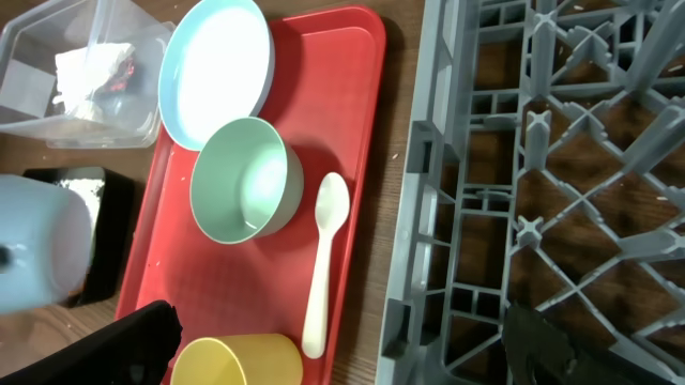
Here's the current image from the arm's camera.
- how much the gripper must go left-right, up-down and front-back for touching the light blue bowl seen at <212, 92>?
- You'd move 158 mm to the left, 6 mm up and 363 mm forward.
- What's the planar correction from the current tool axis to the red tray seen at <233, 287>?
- The alignment correction needed for the red tray seen at <233, 287> in the end effector's frame is 109 mm to the left and 166 mm down.
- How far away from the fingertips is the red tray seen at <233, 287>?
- Close to 289 mm.
